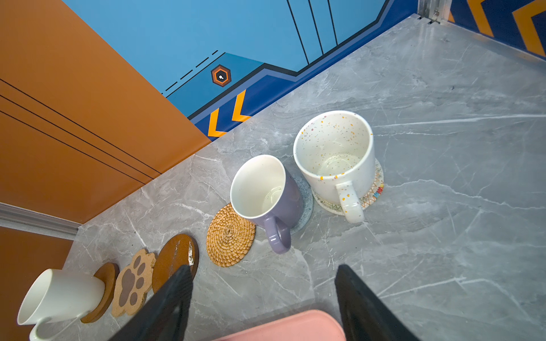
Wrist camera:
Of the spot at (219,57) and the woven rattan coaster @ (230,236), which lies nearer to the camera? The woven rattan coaster @ (230,236)
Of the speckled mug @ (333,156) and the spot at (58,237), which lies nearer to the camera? The speckled mug @ (333,156)
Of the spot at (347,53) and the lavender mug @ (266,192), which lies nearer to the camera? The lavender mug @ (266,192)
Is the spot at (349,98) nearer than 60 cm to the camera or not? Yes
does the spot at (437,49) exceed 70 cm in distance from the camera No
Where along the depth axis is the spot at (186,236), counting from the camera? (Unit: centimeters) Approximately 38.4 cm
